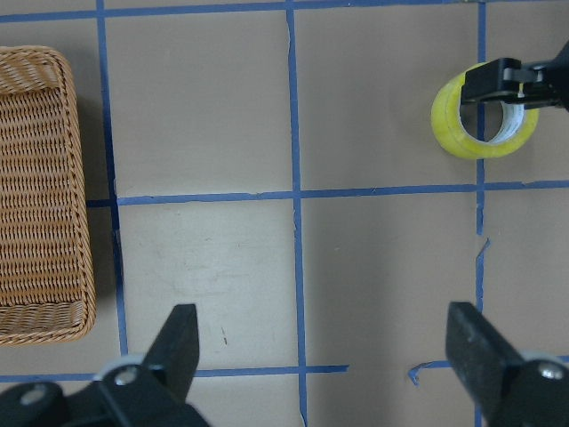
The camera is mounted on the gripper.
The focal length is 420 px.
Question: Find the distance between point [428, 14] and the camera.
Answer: 52.1 centimeters

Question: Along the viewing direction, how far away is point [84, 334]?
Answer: 48.5 centimeters

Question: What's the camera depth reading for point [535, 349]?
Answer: 55.8 centimeters

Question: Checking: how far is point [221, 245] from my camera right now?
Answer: 54.4 centimeters

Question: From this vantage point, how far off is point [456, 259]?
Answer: 54.7 centimeters

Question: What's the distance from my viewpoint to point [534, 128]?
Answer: 48.1 centimeters

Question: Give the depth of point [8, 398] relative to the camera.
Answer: 9.2 centimeters

